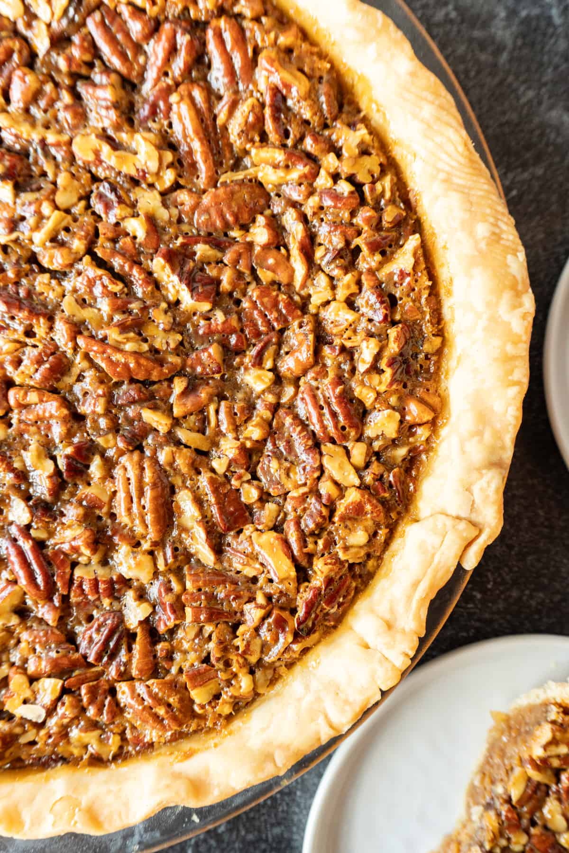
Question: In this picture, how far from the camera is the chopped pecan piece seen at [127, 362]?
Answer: I'd say 21.1 centimetres.

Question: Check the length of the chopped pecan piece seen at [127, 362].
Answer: Approximately 2.9 centimetres.

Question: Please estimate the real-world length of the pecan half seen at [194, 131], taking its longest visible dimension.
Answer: Somewhere around 3.1 centimetres.

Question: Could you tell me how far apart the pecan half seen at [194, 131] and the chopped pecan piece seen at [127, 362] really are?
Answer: I'd say 6.9 centimetres.

